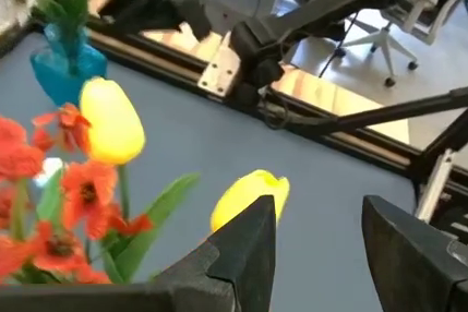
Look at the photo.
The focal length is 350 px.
<question>How far left or right of the fingertips is the stem at [18, 210]? Reply in plain English.</question>
<answer>11.4cm left, roughly.</answer>
<question>Along the approach direction, how far is the stem at [18, 210] past the fingertips? Reply in plain English.</question>
<answer>Looks like 2.2cm.</answer>
